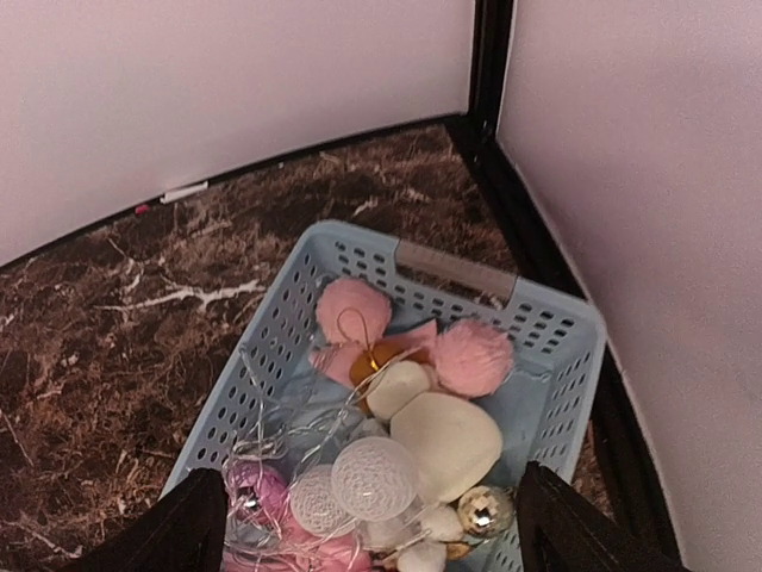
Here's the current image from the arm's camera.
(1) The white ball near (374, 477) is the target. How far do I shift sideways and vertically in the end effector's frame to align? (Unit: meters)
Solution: 0.002 meters to the right / 0.099 meters down.
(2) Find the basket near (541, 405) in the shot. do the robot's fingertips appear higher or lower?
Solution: Lower.
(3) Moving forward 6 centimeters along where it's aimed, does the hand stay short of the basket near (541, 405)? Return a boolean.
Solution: true
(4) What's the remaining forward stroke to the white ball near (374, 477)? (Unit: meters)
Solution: 0.082 meters.
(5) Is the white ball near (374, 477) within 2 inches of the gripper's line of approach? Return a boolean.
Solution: false
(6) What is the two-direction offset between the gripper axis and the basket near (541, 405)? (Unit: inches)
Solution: 5.0 inches to the right / 4.4 inches down.
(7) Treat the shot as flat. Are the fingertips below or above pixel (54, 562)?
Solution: Above.
